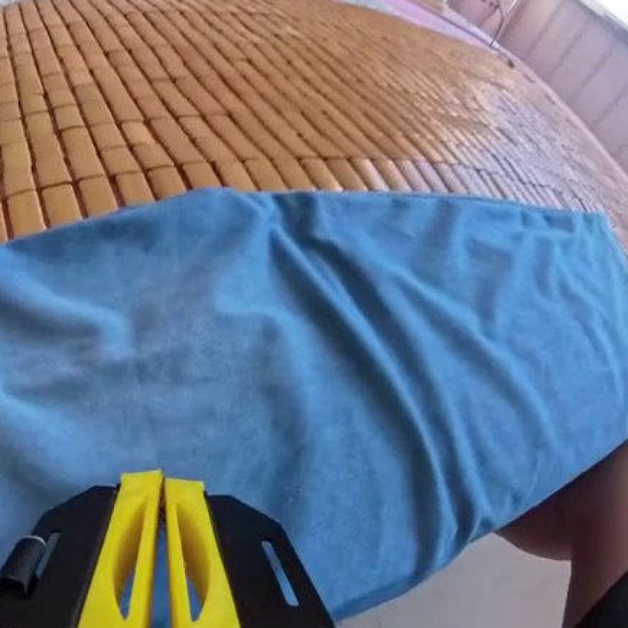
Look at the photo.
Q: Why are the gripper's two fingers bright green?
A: They aren't green; the gripper's fingers are yellow.
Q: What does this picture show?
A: A wrinkled blue cloth is spread over a surface of small brown rectangular tiles, with a gripper's yellow fingers at the bottom and part of a person's arm or leg at the lower right.
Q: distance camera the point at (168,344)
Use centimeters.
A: The depth is 24.0 cm.
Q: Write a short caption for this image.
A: A yellow and black gripper reaches over a blue cloth lying on a mat of brown tiles.
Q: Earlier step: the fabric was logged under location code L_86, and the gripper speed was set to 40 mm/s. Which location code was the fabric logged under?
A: L_86
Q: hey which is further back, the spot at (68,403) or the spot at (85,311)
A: The spot at (85,311), I'd say.
